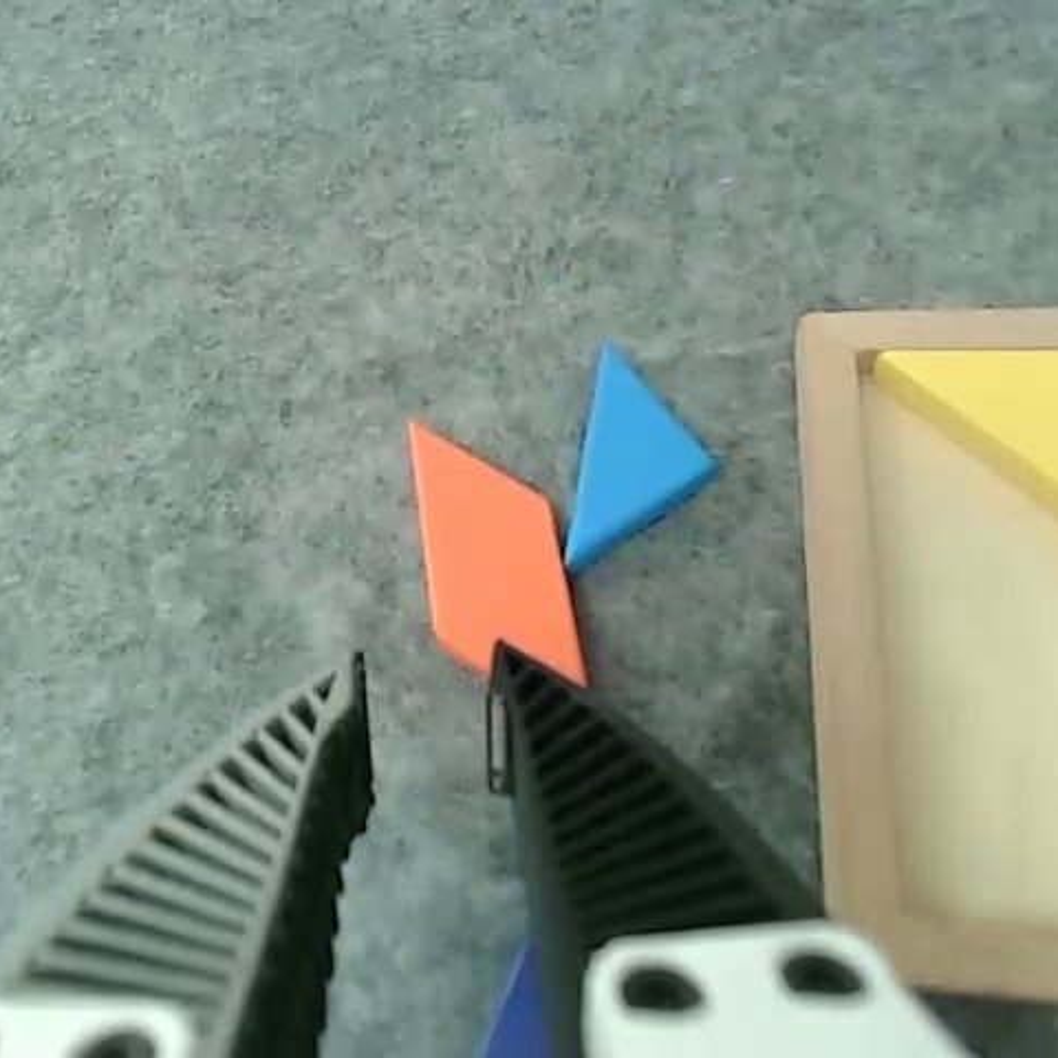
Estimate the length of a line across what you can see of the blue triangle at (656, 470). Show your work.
True span ≈ 2.3 cm
Edges: (583, 457), (706, 480)
Apparent span = √((706 - 583)² + (480 - 457)²) = 125 px
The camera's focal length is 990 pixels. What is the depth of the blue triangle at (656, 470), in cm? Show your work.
Depth = focal length × true span / apparent span = 990 × 2.3 / 125 = 18.2 cm
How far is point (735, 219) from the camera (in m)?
0.219
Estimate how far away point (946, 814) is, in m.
0.160
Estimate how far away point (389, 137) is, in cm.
24.5
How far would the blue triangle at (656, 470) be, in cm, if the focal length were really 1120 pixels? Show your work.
Depth = focal length × true span / apparent span = 1120 × 2.3 / 125 = 20.6 cm
